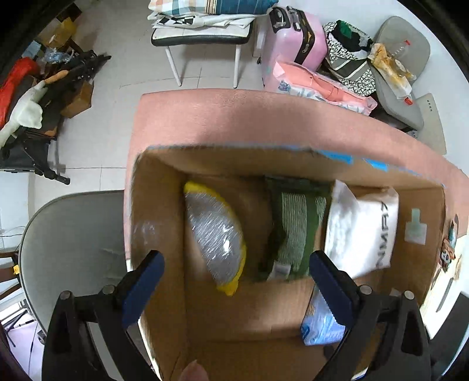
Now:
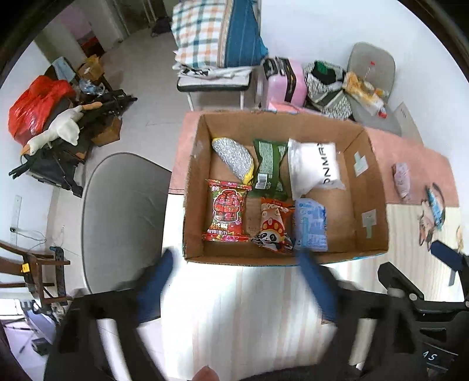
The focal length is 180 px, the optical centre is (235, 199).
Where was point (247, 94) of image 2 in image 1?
[244, 47]
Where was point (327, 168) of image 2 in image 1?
[383, 252]
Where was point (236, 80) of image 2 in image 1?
[232, 30]
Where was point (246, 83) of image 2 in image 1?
[245, 35]
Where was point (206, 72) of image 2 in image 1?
[190, 20]
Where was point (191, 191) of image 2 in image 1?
[156, 330]
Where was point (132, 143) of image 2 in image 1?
[104, 110]
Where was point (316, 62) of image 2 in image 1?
[338, 22]
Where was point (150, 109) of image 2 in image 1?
[125, 67]
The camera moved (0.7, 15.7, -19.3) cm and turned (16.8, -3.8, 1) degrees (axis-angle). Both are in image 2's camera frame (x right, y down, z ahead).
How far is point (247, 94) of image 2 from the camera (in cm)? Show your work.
Match in image 1: (244, 47)
Lens distortion: too large to triangulate
Estimated depth ≈ 136.6 cm
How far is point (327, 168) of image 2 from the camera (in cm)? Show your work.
Match in image 1: (383, 252)
Lens distortion: too large to triangulate
Estimated depth ≈ 30.7 cm
